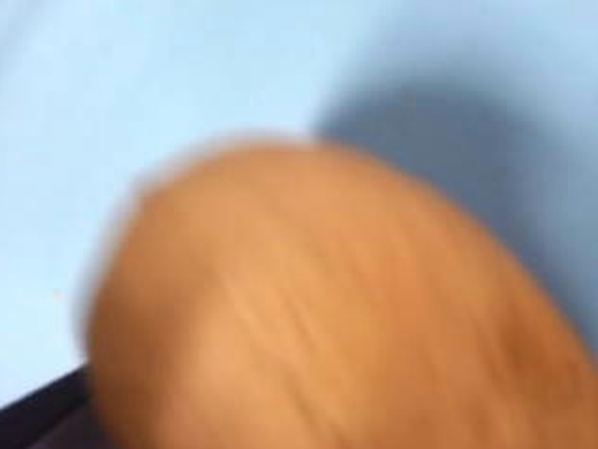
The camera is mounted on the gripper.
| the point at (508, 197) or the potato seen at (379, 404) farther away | The point at (508, 197) |
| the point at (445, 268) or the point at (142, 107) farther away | The point at (142, 107) |
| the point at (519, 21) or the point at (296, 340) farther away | The point at (519, 21) |
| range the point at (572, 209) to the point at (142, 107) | 3in |
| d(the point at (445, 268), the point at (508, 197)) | 2in |
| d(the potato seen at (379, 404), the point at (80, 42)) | 4in |
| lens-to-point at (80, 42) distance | 6in |
